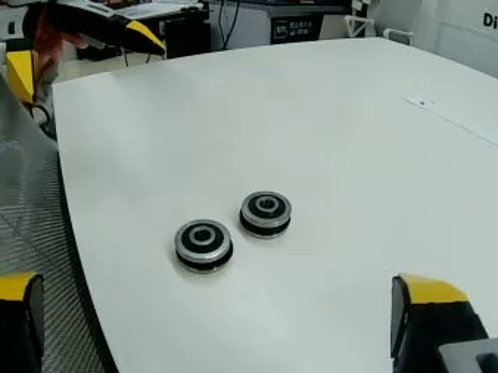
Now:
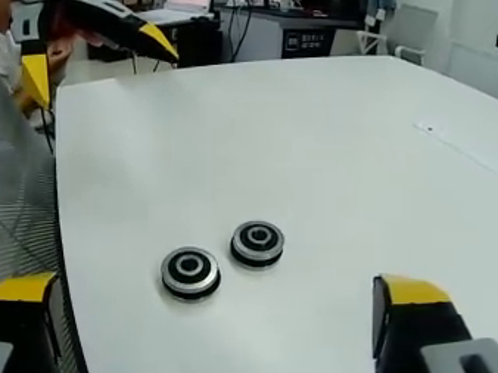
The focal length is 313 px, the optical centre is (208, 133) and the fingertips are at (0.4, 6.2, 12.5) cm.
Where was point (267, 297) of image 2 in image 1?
[279, 265]
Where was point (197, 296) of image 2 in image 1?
[211, 266]
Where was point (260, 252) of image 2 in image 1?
[269, 220]
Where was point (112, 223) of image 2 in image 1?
[121, 202]
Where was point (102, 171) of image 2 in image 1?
[102, 156]
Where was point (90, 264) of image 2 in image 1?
[104, 242]
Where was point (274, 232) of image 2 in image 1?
[281, 200]
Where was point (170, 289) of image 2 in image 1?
[184, 260]
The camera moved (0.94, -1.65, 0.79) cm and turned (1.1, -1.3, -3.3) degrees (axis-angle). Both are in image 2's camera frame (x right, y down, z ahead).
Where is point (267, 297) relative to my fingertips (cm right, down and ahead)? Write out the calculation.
Same point in image 1: (279, 265)
Lens distortion: too large to triangulate
Depth by eye: about 20.8 cm
Right of the camera: about 4.4 cm
Down from the camera: about 12.2 cm
Offset = (right, down, depth) - fingertips = (4.4, 12.2, 20.8) - (0.4, 6.2, 12.5) = (4.0, 6.0, 8.3) cm
If I closed now, would that point be between the fingertips? no
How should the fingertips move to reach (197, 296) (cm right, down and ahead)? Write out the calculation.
Same point in image 1: (211, 266)
Lens distortion: too large to triangulate
Depth by eye: about 20.0 cm
Right of the camera: about -0.8 cm
Down from the camera: about 11.6 cm
Offset = (right, down, depth) - fingertips = (-0.8, 11.6, 20.0) - (0.4, 6.2, 12.5) = (-1.2, 5.4, 7.5) cm
If I closed now, would that point be between the fingertips? no
